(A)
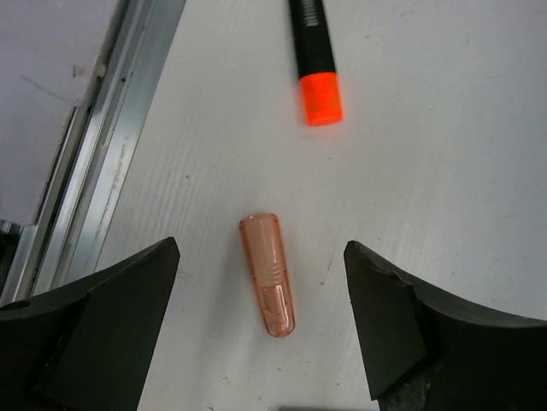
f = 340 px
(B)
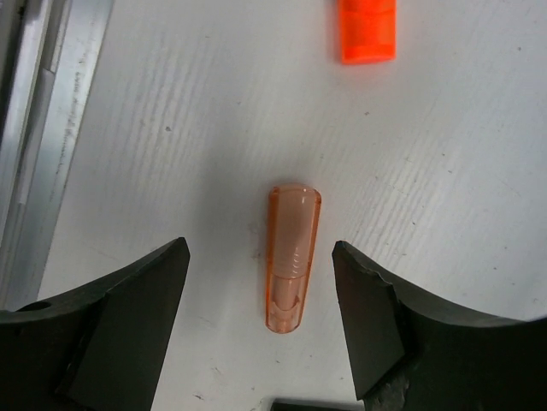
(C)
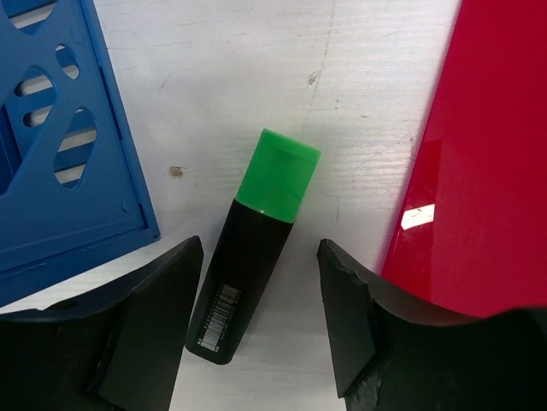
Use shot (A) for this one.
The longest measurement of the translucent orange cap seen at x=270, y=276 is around 8 cm.
